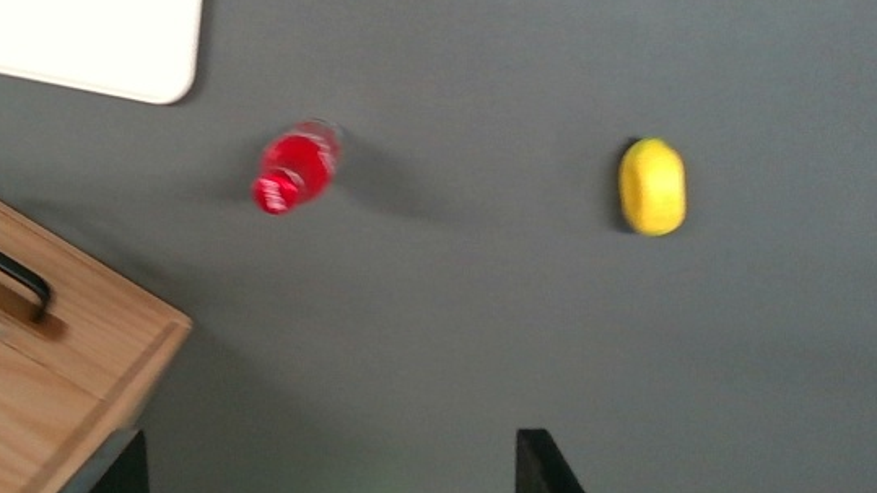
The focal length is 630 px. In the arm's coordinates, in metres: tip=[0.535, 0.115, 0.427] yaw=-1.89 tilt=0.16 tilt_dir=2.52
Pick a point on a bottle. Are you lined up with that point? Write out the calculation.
Bottle: pixel (300, 160)
Going straight down, the gripper lands at: (377, 151)
Offset right in the image ≈ -0.050 m
Offset up in the image ≈ 0.016 m
Image right, in the arm's axes = (cos(yaw), sin(yaw)) = (cos(-1.89), sin(-1.89)) = (-0.314, -0.949)
Image up, in the arm's axes = (-sin(yaw), cos(yaw)) = (0.949, -0.314)
Move = offset right * image right + offset up * image up = -0.050 * (-0.314, -0.949) + 0.016 * (0.949, -0.314) = (0.031, 0.042) m
Goal = tip + move = (0.535, 0.115) + (0.031, 0.042) = (0.566, 0.157) m
Length of the move = sqrt(0.031^2 + 0.042^2) = 0.052 m
Lined up (within 0.02 m)? 0.052 >= 0.02, so no
